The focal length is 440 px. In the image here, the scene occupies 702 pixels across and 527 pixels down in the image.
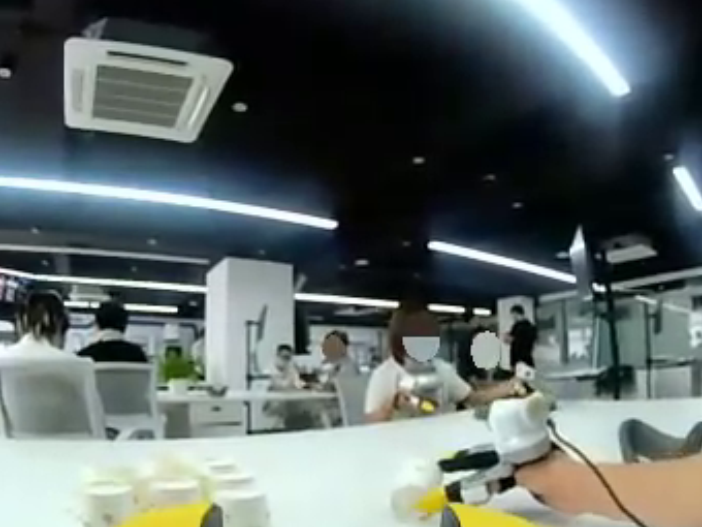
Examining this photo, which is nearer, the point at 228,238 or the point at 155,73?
the point at 155,73

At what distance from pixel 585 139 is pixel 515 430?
11.591 ft

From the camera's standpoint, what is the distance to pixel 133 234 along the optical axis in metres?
5.080

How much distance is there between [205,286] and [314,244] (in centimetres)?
164.9

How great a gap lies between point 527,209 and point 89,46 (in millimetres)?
4322

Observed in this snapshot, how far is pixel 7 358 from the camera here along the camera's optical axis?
1173 mm

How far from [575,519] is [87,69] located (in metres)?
2.740

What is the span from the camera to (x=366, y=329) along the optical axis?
18.184ft

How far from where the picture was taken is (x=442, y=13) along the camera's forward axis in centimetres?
219.6

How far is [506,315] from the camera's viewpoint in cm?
528.5

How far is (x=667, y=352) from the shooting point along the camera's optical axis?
4.427 metres

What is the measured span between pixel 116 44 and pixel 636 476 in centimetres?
255.1

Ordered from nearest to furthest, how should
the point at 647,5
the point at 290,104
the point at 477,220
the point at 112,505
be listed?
the point at 112,505
the point at 647,5
the point at 290,104
the point at 477,220

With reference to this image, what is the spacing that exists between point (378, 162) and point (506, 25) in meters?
1.790

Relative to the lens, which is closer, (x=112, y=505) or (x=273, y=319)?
(x=112, y=505)

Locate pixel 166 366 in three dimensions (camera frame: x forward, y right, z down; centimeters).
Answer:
(361.9, -167.1, 90.6)

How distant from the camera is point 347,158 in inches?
145.95

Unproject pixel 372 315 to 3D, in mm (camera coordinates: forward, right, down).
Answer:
(5606, 279, 663)

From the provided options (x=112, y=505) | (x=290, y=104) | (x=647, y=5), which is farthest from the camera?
(x=290, y=104)

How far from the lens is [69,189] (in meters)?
3.571

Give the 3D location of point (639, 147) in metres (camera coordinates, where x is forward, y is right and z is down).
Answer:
(3.216, 2.573, -1.104)

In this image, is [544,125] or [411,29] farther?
[544,125]

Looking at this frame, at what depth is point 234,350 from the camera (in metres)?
4.895
